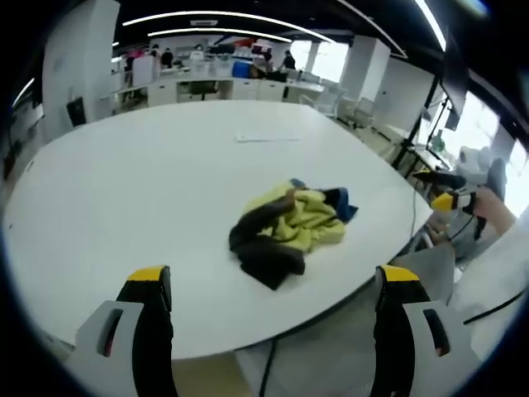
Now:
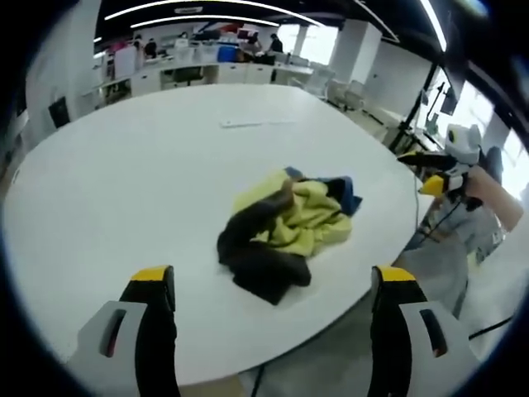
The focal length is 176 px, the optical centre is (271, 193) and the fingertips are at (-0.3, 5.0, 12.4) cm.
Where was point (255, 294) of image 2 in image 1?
[258, 279]
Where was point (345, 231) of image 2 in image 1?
[340, 234]
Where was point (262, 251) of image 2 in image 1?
[266, 244]
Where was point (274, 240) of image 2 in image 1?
[277, 236]
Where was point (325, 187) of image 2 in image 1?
[323, 195]
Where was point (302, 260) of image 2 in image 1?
[299, 254]
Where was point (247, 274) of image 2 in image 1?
[253, 262]
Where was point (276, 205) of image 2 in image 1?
[279, 207]
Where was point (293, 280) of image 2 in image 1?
[290, 269]
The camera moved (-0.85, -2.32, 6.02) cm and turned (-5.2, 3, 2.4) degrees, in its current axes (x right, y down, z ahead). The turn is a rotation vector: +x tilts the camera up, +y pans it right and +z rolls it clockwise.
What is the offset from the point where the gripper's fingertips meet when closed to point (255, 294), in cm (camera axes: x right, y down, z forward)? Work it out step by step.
In image 1: (258, 279)
Lens distortion: too large to triangulate
Depth by eye ≈ 22.4 cm
Right of the camera ≈ -2.3 cm
Down from the camera ≈ 14.5 cm
From the fingertips = (right, down, depth) - fingertips = (-2.3, 14.5, 22.4) - (-0.3, 5.0, 12.4) = (-2.0, 9.5, 10.0) cm
Between the fingers? no
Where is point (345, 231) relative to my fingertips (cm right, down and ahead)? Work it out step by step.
In image 1: (340, 234)
Lens distortion: small
Without the rotation = (340, 234) rotated by (5.2, -3, -2.4) degrees = (330, 214)
Parallax in y = 214 - 231 = -17 px
Pixels from centre = 214 - 193 = 21 px
Depth = (focal length × move down - pixels from centre × move ahead) / parallax = (176 × (-2.32) - 21 × 6.02) / (-17) = (-408.32 - 126.42) / (-17) = -534.74 / (-17) = 31.5 cm
Right of the camera ≈ 14.4 cm
Down from the camera ≈ 7.2 cm
From the fingertips = (right, down, depth) - fingertips = (14.4, 7.2, 31.5) - (-0.3, 5.0, 12.4) = (14.7, 2.2, 19.1) cm
Between the fingers? no
